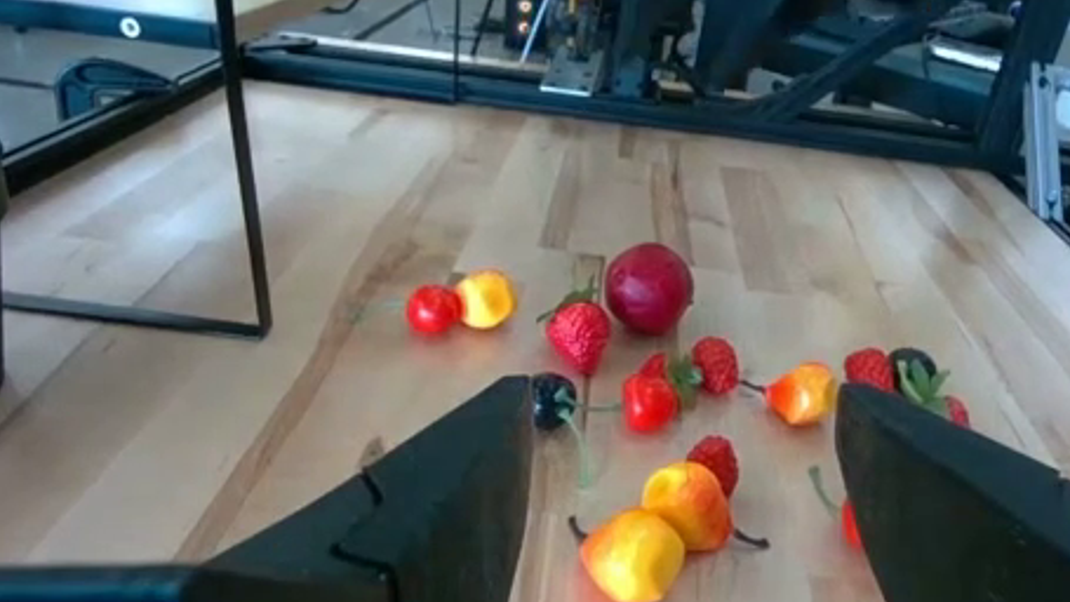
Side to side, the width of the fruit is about 1.8 inches.
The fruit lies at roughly 15.8 inches from the camera.
